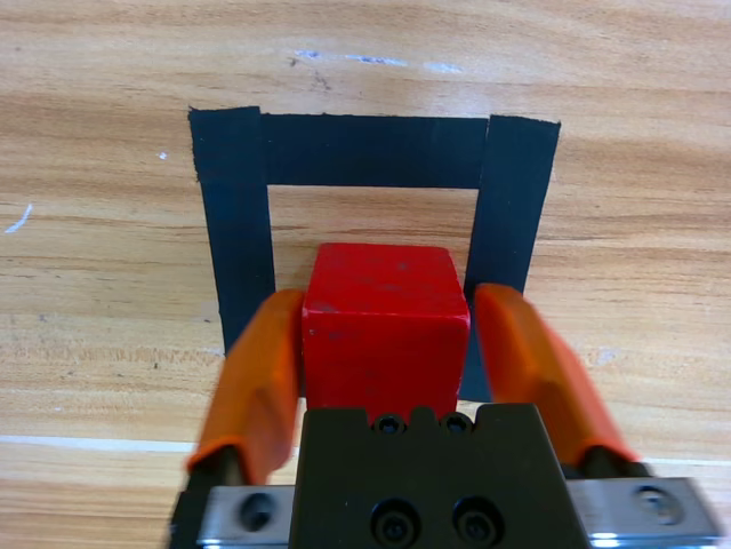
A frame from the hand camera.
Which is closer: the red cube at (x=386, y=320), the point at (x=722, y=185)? red cube at (x=386, y=320)
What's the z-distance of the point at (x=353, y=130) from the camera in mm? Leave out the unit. 125
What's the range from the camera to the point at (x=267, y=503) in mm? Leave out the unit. 75
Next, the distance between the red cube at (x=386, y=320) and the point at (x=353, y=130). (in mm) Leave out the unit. 56
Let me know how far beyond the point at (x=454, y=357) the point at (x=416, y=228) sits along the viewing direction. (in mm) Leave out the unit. 30
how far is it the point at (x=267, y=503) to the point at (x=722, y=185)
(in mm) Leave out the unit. 148
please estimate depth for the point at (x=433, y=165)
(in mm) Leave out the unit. 129
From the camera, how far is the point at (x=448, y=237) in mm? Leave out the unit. 139
